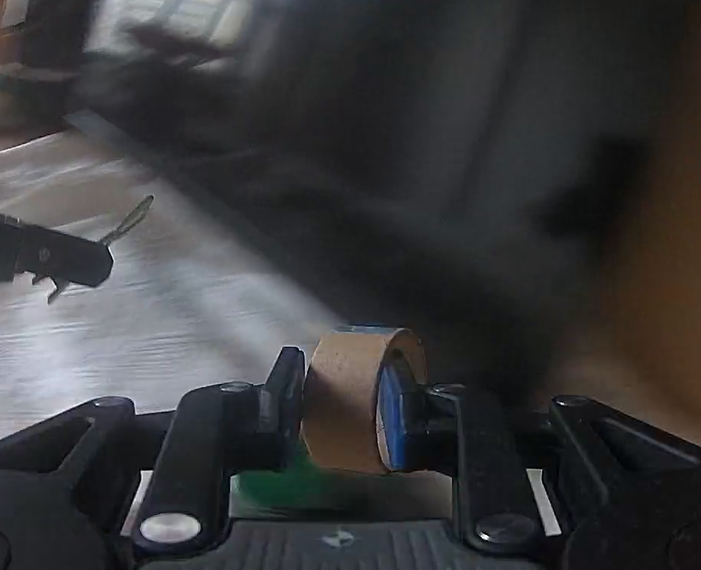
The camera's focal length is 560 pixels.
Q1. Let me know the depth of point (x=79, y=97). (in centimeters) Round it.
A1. Approx. 74 centimeters.

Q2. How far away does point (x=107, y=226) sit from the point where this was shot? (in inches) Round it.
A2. Approx. 22 inches.

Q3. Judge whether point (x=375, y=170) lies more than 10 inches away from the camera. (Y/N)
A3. Y.

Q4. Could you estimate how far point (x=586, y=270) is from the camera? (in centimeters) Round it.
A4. Approx. 30 centimeters.

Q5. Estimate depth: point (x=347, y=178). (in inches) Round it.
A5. Approx. 16 inches.

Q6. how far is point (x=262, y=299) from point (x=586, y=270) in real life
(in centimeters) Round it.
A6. Approx. 30 centimeters.

